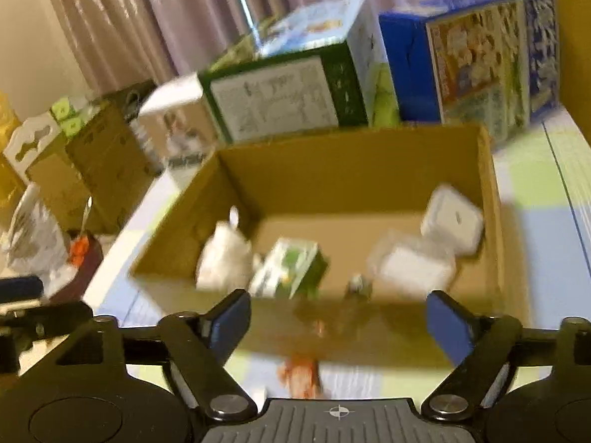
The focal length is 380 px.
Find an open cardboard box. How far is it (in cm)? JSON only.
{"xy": [335, 161], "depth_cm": 44.2}
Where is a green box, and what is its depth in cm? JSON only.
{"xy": [290, 92], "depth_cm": 43.8}
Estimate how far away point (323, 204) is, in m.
0.496
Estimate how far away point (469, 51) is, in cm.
41.8
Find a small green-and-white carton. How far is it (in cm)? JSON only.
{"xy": [292, 269], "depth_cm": 41.7}
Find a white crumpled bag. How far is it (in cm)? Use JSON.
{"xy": [225, 259], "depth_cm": 39.9}
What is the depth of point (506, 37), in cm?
43.2
